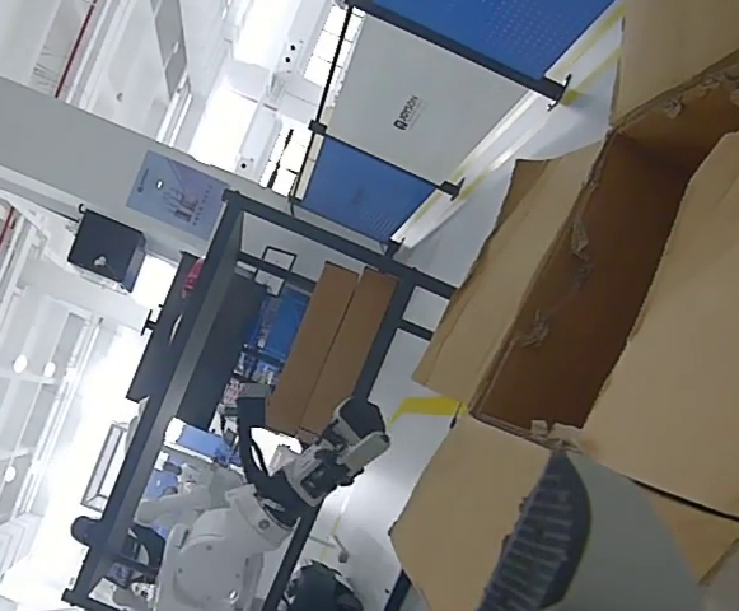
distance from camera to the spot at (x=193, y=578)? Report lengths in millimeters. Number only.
590
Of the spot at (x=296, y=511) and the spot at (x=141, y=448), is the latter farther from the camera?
Yes.
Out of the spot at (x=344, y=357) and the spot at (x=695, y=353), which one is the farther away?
spot at (x=344, y=357)
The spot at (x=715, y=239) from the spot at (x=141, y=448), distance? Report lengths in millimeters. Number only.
961
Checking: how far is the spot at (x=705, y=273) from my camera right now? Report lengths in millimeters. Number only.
300
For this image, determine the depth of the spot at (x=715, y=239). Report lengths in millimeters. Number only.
304
